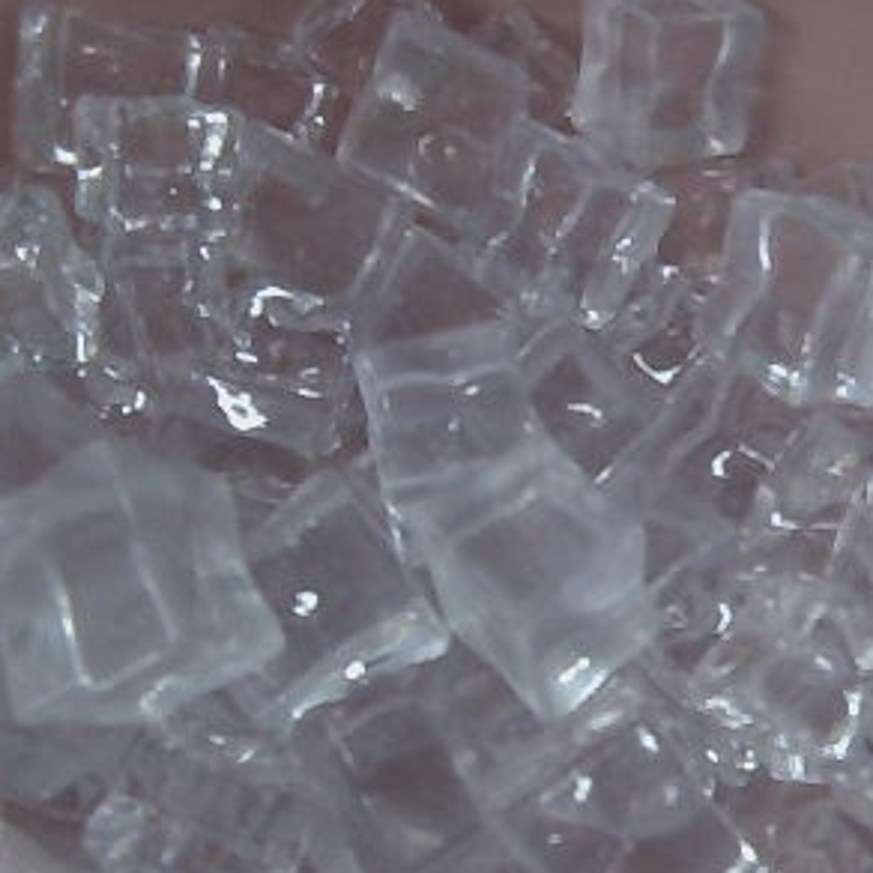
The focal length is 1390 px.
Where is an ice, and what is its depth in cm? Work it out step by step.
Location: (124, 602)
Opposite edges: (67, 460), (164, 714)
Apparent size = sqrt((164 - 67)^2 + (714 - 460)^2) = 272 px
Real size: about 2.9 cm
Distance from the camera = focal length * real size / apparent size = 1390 * 2.9 / 272 = 14.8 cm
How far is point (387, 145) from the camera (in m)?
0.211
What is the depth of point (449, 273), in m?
0.207
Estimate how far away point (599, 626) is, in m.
0.165
